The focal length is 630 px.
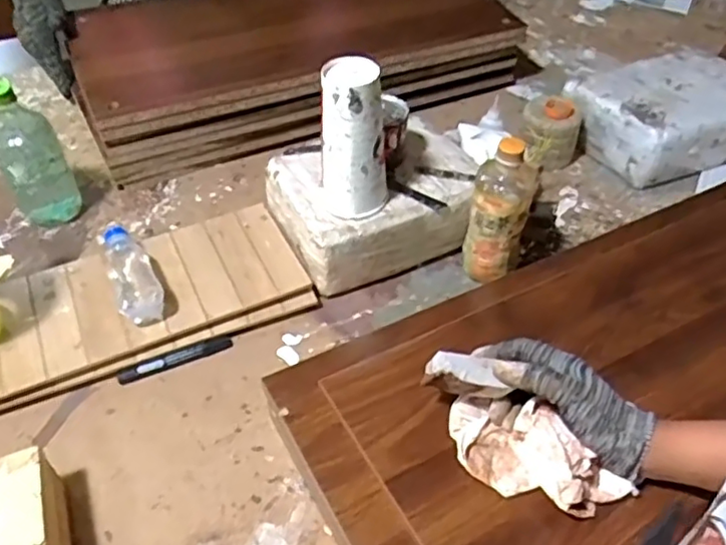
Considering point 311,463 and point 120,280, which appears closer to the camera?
point 311,463

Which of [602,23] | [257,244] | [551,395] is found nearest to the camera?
[551,395]

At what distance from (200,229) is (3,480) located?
0.41 m

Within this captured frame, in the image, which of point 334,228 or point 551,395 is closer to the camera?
point 551,395

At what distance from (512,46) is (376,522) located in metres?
0.94

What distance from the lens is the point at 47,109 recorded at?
1.10m

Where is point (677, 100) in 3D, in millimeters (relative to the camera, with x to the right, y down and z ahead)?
(487, -266, 971)

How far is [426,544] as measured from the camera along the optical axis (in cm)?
48.9

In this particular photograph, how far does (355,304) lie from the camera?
31.77 inches

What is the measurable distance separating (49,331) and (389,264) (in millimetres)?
419

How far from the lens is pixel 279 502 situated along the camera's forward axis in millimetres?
611

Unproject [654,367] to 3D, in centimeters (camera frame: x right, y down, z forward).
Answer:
(28.9, 9.4, 62.3)

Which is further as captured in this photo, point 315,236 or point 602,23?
point 602,23

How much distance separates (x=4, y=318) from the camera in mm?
743

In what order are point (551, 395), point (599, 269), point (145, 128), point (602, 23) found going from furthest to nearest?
point (602, 23), point (145, 128), point (599, 269), point (551, 395)

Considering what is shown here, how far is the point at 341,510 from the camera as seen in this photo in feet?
1.72

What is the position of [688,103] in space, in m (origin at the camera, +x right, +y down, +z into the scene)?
(0.500, -0.260, 0.965)

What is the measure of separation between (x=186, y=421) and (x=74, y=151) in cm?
58.5

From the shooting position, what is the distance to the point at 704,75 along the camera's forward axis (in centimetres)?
102.3

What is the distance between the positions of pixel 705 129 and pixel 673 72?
17.3 centimetres

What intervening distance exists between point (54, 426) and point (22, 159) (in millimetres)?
365

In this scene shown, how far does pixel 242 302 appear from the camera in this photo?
76.5 centimetres

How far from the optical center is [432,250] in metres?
0.85
